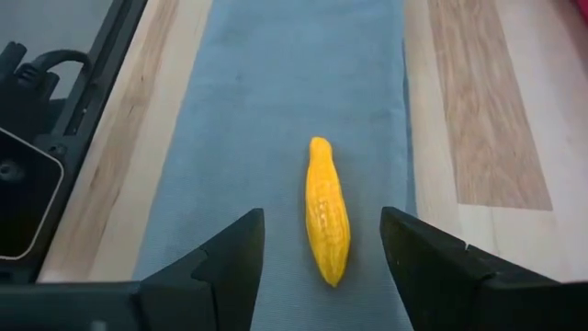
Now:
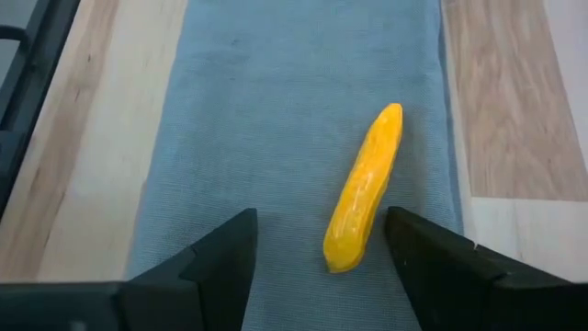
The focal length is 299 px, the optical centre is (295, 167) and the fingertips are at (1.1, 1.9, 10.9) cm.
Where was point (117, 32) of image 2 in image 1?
[165, 58]
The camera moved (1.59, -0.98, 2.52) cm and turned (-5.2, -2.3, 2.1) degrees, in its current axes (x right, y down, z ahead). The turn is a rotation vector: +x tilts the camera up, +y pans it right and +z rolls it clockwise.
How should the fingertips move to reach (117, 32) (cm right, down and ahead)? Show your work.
In image 1: (165, 58)
Lens distortion: small
With the camera's turn undone = (165, 58) rotated by (5.2, 2.3, -2.1) degrees = (170, 33)
Shift in x = 170 - 117 = 53 px
Pixels from centre = 170 - 295 = -125 px
Depth = (focal length · move right - pixels from centre · move ahead) / shift = (299 · 1.59 - (-125) · 2.52) / 53 = (475.41 - (-315)) / 53 = 790.41 / 53 = 14.9 cm
Right of the camera = (x - centre x) · depth / focal length = (117 - 295) · 14.9 / 299 = -8.9 cm
Down from the camera = (y - centre y) · depth / focal length = (32 - 167) · 14.9 / 299 = -6.7 cm
From the fingertips = (right, down, depth) - fingertips = (-8.9, -6.7, 14.9) - (1.1, 1.9, 10.9) = (-10.0, -8.6, 4.0) cm
If I closed now, would that point be between the fingertips? no
